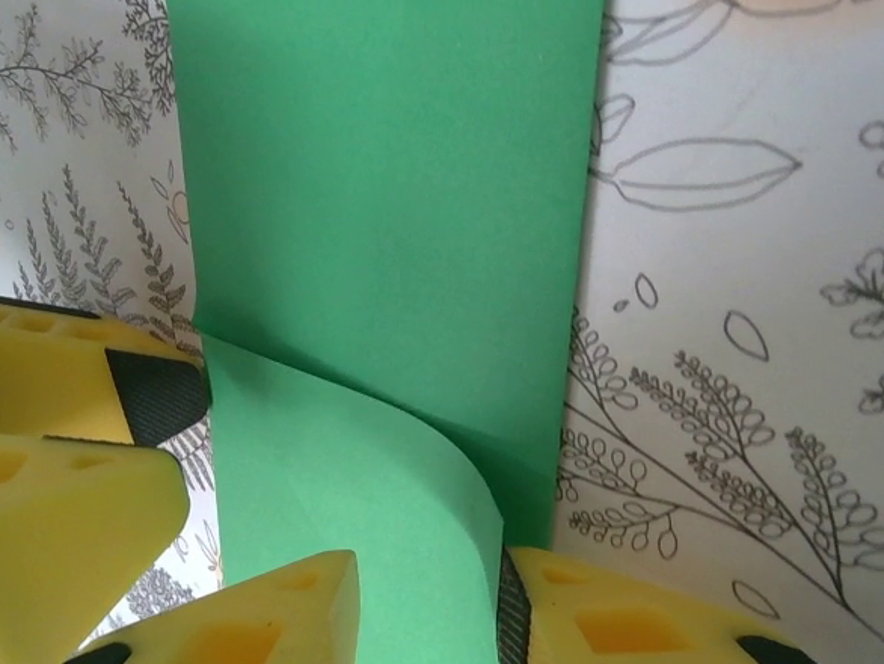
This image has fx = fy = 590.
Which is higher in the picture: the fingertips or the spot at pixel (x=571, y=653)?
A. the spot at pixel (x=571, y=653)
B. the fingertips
B. the fingertips

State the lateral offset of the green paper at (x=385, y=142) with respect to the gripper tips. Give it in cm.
left 0.7 cm

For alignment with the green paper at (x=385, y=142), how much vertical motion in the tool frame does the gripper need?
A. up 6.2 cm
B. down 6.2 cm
A. up 6.2 cm

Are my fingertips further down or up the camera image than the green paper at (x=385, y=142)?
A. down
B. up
A. down

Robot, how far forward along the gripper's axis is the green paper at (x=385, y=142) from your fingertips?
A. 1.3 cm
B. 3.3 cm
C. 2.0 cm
B. 3.3 cm

